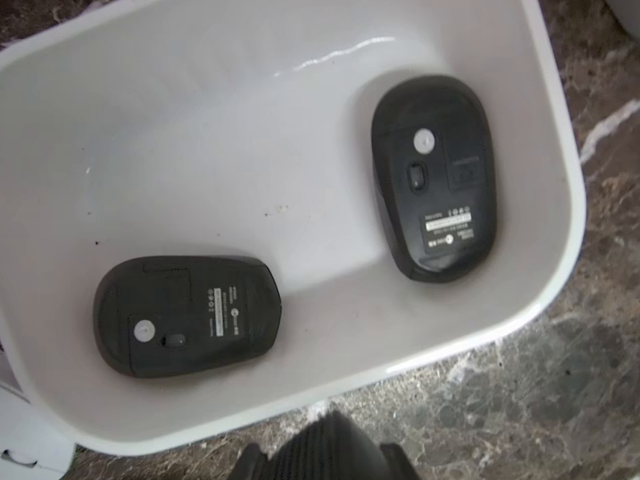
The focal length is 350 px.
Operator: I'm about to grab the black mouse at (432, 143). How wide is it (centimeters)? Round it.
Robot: 6 centimeters
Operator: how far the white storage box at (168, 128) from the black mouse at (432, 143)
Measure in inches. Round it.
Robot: 6 inches
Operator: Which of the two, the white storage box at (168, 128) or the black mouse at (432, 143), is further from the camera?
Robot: The white storage box
